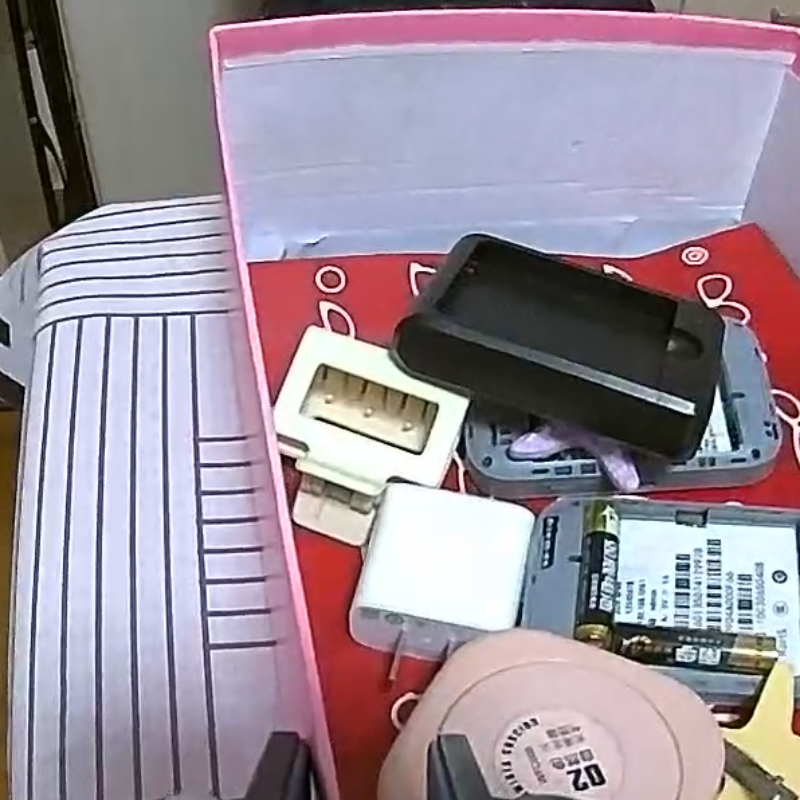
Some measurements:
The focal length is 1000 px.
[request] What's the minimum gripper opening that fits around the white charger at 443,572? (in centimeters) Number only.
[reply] 4.1
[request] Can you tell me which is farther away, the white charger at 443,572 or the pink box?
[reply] pink box
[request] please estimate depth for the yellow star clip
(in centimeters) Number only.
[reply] 22.6
